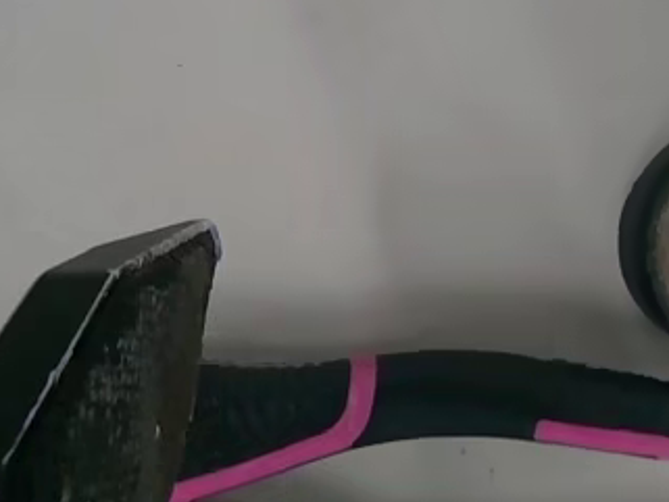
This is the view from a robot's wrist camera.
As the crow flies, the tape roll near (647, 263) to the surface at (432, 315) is 4.0cm.
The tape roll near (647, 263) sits 14.3cm from the camera.
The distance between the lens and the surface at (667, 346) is 15.6cm.
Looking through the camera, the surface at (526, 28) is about 14.7cm away.
